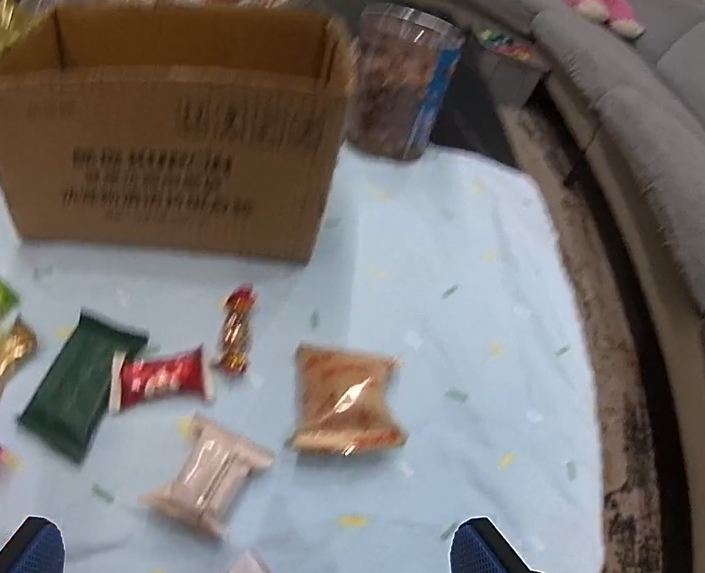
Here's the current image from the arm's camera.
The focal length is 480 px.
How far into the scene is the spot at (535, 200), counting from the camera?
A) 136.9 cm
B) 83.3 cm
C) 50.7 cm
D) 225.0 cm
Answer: C
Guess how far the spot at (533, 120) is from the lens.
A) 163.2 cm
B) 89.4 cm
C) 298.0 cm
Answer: A
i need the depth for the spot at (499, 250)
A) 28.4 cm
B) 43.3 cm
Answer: B
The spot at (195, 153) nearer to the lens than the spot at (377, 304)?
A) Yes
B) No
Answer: A
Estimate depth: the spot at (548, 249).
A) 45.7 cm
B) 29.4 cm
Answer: A
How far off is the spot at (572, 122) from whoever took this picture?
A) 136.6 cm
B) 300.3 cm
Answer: A
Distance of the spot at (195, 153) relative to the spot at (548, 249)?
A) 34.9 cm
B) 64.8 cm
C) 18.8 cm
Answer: A
